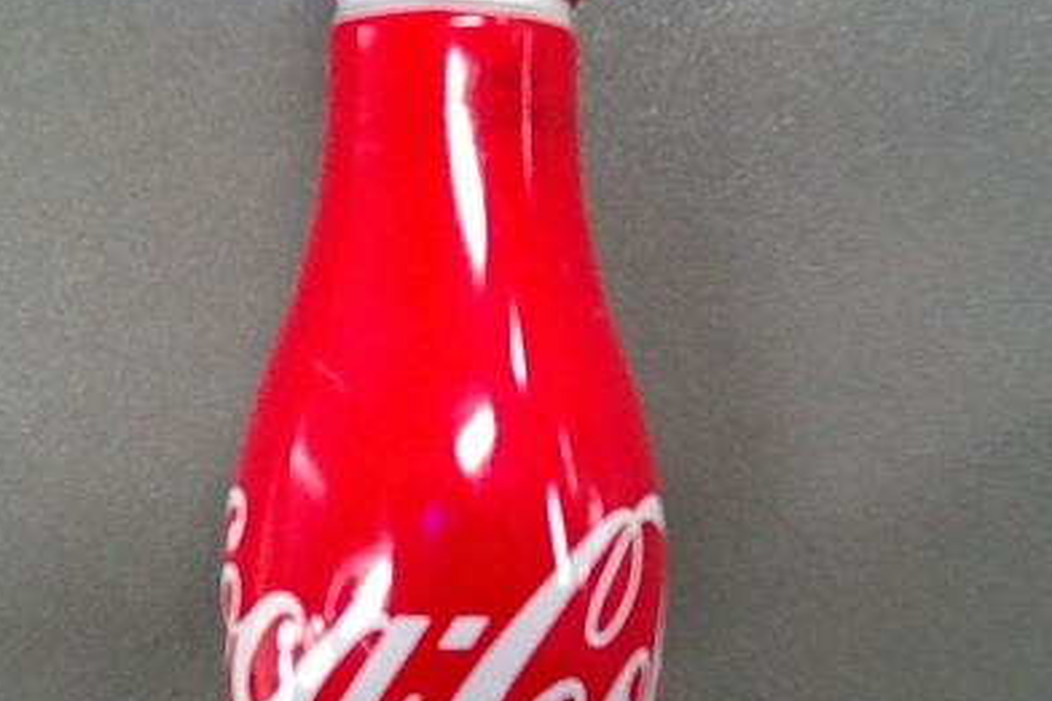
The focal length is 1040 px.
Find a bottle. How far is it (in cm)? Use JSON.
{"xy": [444, 576], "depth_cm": 9.0}
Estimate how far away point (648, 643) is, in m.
0.106
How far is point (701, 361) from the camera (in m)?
0.150
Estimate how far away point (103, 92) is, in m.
0.142
